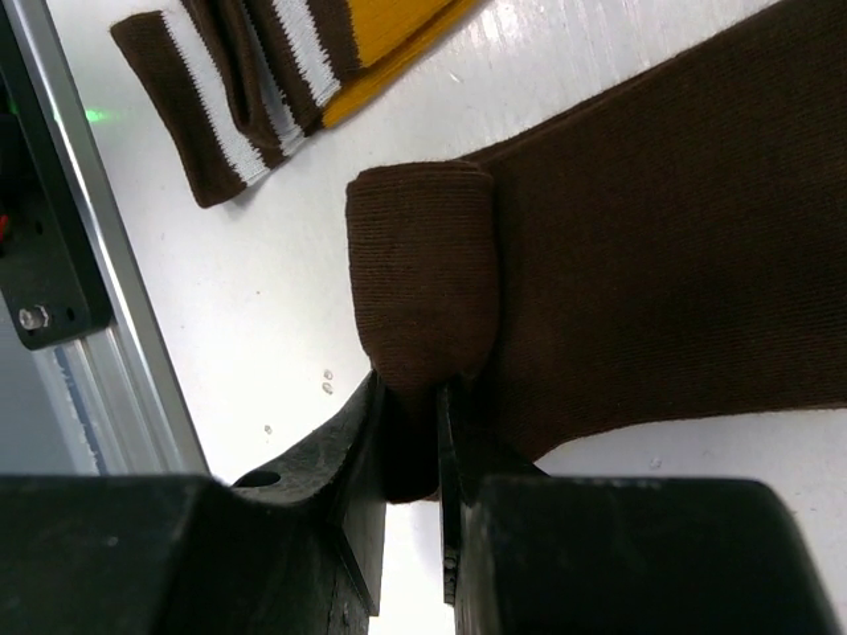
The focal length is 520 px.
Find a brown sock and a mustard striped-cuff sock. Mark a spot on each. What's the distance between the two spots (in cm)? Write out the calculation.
Brown sock: at (630, 263), depth: about 12.5 cm
Mustard striped-cuff sock: at (245, 78), depth: about 14.3 cm
Difference in the image plane: about 11.3 cm
Depth difference = 14.3 - 12.5 = 1.8 cm
Straight-line distance = sqrt(difference in the image plane^2 + depth difference^2) = sqrt(11.3^2 + 1.8^2) = 11.4 cm
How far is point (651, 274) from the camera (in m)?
0.123
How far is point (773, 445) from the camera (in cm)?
12.2
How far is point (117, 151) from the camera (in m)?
0.209
